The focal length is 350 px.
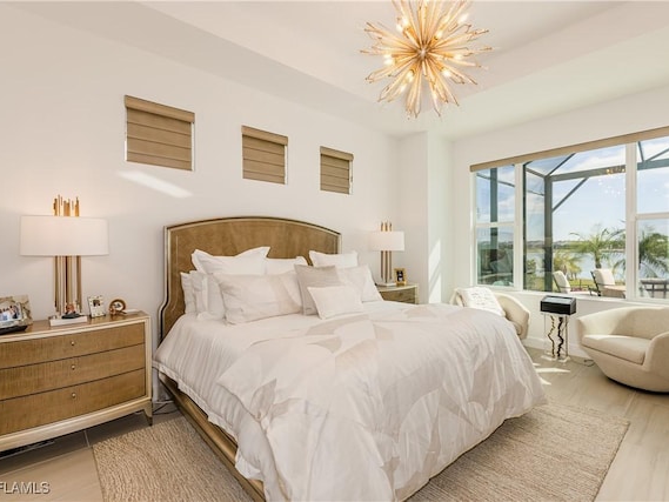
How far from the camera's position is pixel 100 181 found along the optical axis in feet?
8.85

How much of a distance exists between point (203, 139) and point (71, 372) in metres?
2.09

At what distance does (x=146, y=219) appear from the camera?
291 cm

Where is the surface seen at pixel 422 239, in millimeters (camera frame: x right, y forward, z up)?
(1214, 4739, 162)

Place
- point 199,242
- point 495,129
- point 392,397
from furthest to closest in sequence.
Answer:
point 495,129
point 199,242
point 392,397

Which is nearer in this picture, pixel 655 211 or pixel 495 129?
pixel 655 211

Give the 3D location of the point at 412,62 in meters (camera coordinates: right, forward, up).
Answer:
(0.50, 2.24, 1.22)

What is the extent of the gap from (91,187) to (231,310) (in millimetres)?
1423

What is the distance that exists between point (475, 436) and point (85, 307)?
9.18ft

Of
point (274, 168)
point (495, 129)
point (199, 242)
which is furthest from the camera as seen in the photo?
point (495, 129)

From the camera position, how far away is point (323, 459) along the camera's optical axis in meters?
1.34

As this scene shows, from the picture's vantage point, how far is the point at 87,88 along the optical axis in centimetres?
265

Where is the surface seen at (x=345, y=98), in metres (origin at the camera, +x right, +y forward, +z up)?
(0.12, 3.69, 1.62)

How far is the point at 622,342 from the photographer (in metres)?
3.07

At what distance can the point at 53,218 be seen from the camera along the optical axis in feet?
7.08

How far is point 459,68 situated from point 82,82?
3467mm

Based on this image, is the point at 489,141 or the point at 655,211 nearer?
the point at 655,211

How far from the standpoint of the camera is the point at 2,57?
236cm

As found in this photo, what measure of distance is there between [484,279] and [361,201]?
2133 mm

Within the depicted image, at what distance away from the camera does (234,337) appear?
2095 millimetres

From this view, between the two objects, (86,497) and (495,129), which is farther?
(495,129)

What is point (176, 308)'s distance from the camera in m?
2.93

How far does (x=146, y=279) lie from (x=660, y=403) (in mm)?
4305
